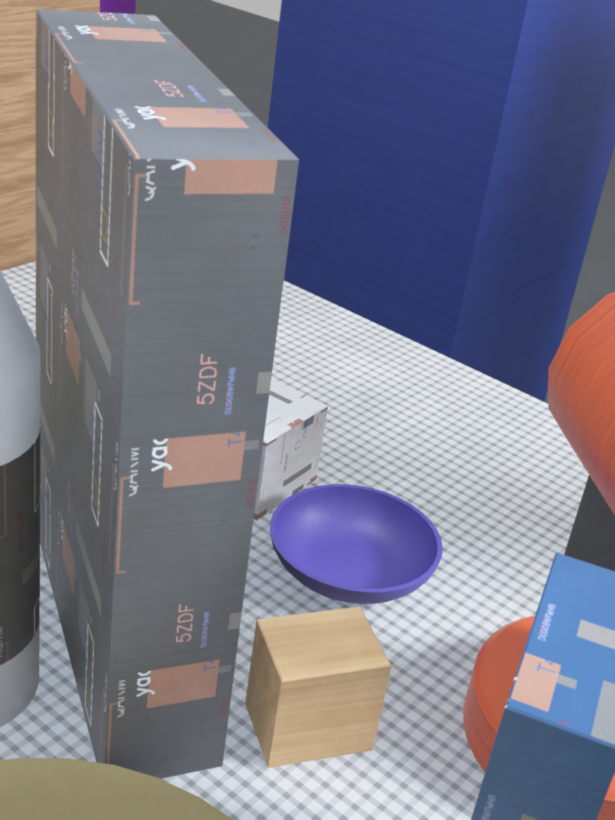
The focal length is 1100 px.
depth at the bowl near (355, 543) = 679 mm
the box near (151, 373) camera distance = 395 mm
farther object (the block near (315, 685) | point (291, 510)) = point (291, 510)
point (196, 367)-to-point (31, 241) depth gap = 719 mm
point (466, 790) depth estimate = 530 mm
point-to-point distance the bowl near (355, 543)–the box near (151, 373) = 311 mm
